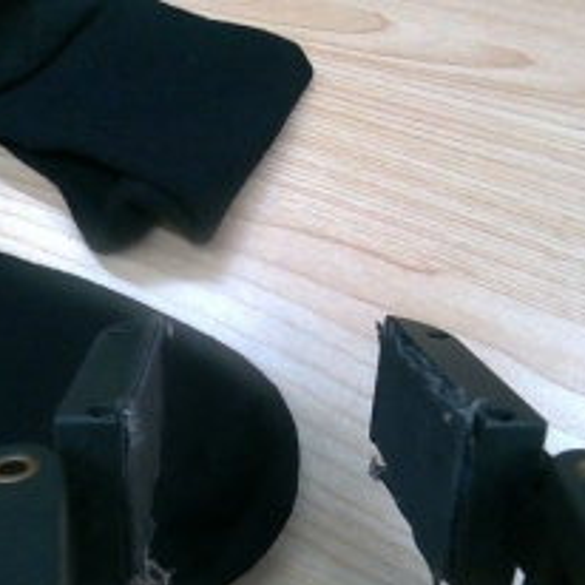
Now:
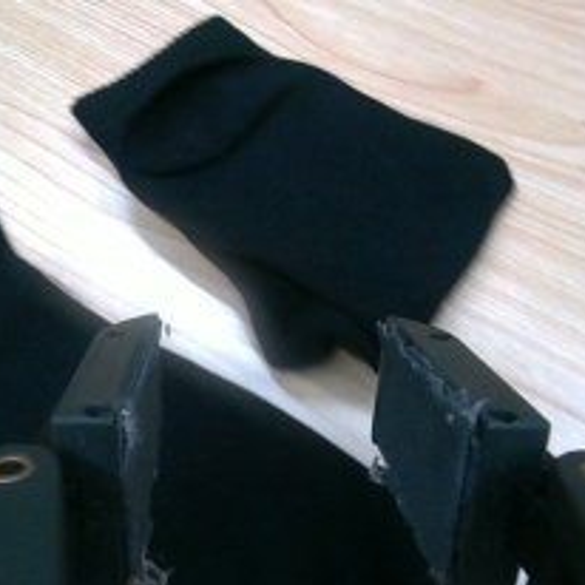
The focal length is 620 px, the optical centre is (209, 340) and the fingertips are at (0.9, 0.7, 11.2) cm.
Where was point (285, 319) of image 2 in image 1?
[100, 204]
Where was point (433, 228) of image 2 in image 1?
[235, 109]
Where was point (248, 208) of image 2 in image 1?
[61, 112]
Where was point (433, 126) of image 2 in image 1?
[234, 25]
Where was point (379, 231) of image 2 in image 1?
[185, 117]
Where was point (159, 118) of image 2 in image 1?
out of view
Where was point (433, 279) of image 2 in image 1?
[241, 157]
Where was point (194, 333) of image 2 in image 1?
[21, 234]
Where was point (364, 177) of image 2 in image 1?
[172, 75]
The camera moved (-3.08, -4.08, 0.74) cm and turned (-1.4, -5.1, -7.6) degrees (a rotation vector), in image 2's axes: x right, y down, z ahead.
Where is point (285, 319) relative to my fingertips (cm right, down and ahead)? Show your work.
Match in image 1: (100, 204)
Lens distortion: small
Corrected for the turn = (100, 204) rotated by (1.4, 5.1, 7.6) degrees = (175, 180)
Disparity in y = 180 - 319 = -139 px
Pixels from centre = 180 - 340 = -160 px
Depth = (focal length × move down - pixels from centre × move ahead) / disparity = (620 × (-4.08) - (-160) × 0.74) / (-139) = (-2529.6 - (-118.4)) / (-139) = -2411.2 / (-139) = 17.3 cm
Right of the camera = (x - centre x) × depth / focal length = (285 - 209) × 17.3 / 620 = 2.1 cm
Down from the camera = (y - centre y) × depth / focal length = (319 - 340) × 17.3 / 620 = -0.6 cm
Offset = (right, down, depth) - fingertips = (2.1, -0.6, 17.3) - (0.9, 0.7, 11.2) = (1.2, -1.3, 6.1) cm
Is that point where the fingertips would close? no
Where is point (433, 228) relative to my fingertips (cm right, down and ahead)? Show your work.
Match in image 1: (235, 109)
Lens distortion: small
Corrected for the turn = (235, 109) rotated by (1.4, 5.1, 7.6) degrees = (323, 99)
Disparity in y = 99 - 228 = -129 px
Pixels from centre = 99 - 340 = -241 px
Depth = (focal length × move down - pixels from centre × move ahead) / disparity = (620 × (-4.08) - (-241) × 0.74) / (-129) = (-2529.6 - (-178.34)) / (-129) = -2351.26 / (-129) = 18.2 cm
Right of the camera = (x - centre x) × depth / focal length = (433 - 209) × 18.2 / 620 = 6.6 cm
Down from the camera = (y - centre y) × depth / focal length = (228 - 340) × 18.2 / 620 = -3.3 cm
Offset = (right, down, depth) - fingertips = (6.6, -3.3, 18.2) - (0.9, 0.7, 11.2) = (5.7, -4.0, 7.0) cm
Is that point where the fingertips would close? no
